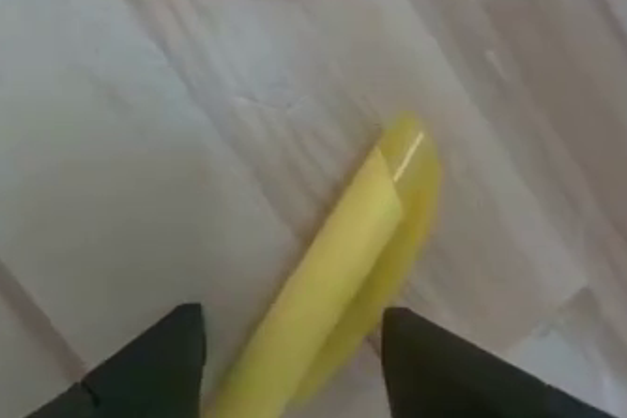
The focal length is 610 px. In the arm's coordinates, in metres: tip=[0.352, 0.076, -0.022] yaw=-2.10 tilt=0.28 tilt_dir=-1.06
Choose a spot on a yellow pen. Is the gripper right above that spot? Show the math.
Yellow pen: pixel (336, 289)
Where the gripper would land: (294, 330)
Error right in the picture ≈ 0.004 m
Error up in the picture ≈ 0.009 m
Picture right, in the arm's axes = (cos(yaw), sin(yaw)) = (cos(-2.10), sin(-2.10)) = (-0.505, -0.863)
Picture up, in the arm's axes = (-sin(yaw), cos(yaw)) = (0.863, -0.505)
Move = error right × picture right + error up × picture up = 0.004 × (-0.505, -0.863) + 0.009 × (0.863, -0.505) = (0.006, -0.008) m
Goal = tip + move = (0.352, 0.076) + (0.006, -0.008) = (0.358, 0.068) m
Distance to move = √(0.006² + (-0.008)²) = 0.010 m
Lined up (within 0.02 m)? 0.010 < 0.02, so yes
